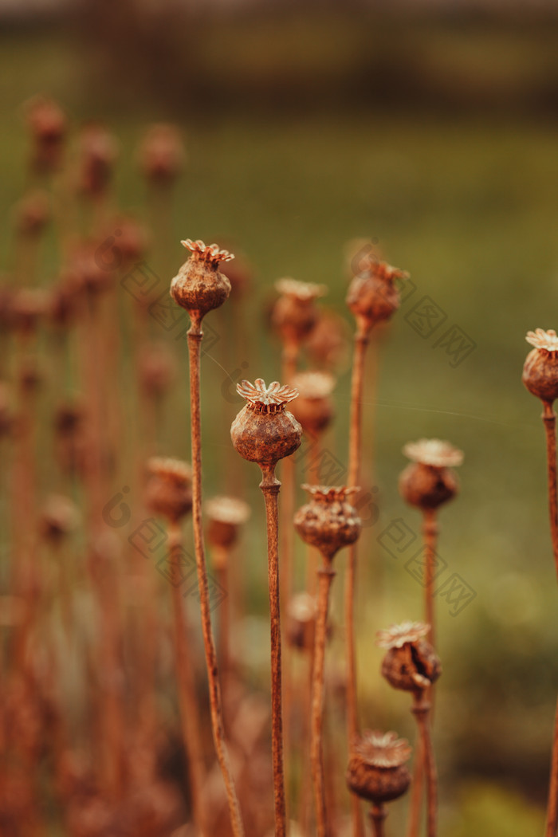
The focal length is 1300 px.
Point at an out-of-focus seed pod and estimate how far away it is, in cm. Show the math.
Position in the image: (379, 767)
Endpoints: (374, 803), (383, 733)
Size in pixels = √((383 − 374)² + (803 − 733)²) = 71 px
Real size ≈ 3.2 cm
Depth = focal length × real size ÷ size in pixels = 1300 × 3.2 ÷ 71 = 58.6 cm
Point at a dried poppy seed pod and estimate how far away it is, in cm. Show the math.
Position in the image: (265, 423)
Endpoints: (265, 381), (267, 469)
Size in pixels = √((267 − 265)² + (469 − 381)²) = 88 px
Real size ≈ 3.6 cm
Depth = focal length × real size ÷ size in pixels = 1300 × 3.6 ÷ 88 = 53.2 cm
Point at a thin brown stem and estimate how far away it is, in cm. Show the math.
Position in the image: (429, 569)
Endpoints: (429, 508), (433, 646)
Size in pixels = √((433 − 429)² + (646 − 508)²) = 138 px
Real size ≈ 7.0 cm
Depth = focal length × real size ÷ size in pixels = 1300 × 7.0 ÷ 138 = 65.9 cm
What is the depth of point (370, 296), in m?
0.633
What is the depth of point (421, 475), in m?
0.657
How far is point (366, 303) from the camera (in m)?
0.631
